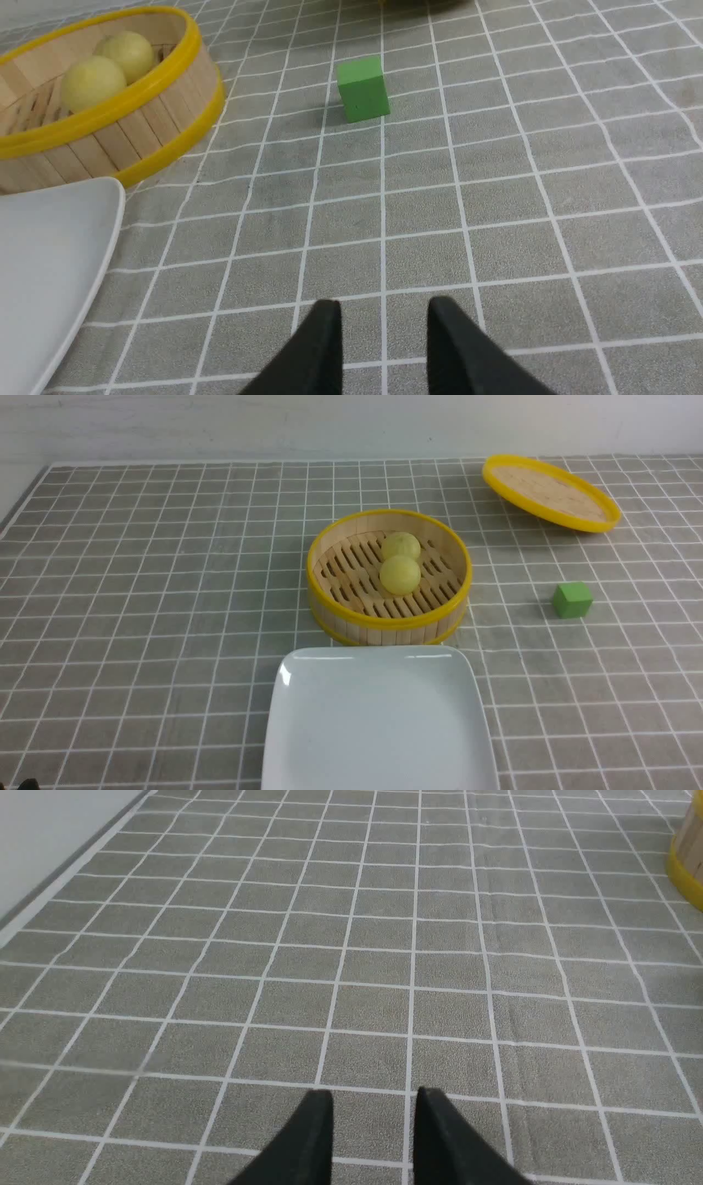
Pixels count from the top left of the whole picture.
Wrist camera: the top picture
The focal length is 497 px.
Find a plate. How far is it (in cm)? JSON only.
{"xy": [49, 257], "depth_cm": 34.0}
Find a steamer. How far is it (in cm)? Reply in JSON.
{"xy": [164, 104], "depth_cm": 39.0}
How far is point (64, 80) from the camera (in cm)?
41.0
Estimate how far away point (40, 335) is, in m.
0.292
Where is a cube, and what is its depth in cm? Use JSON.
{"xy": [362, 87], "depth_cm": 37.8}
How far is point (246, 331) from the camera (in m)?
0.273
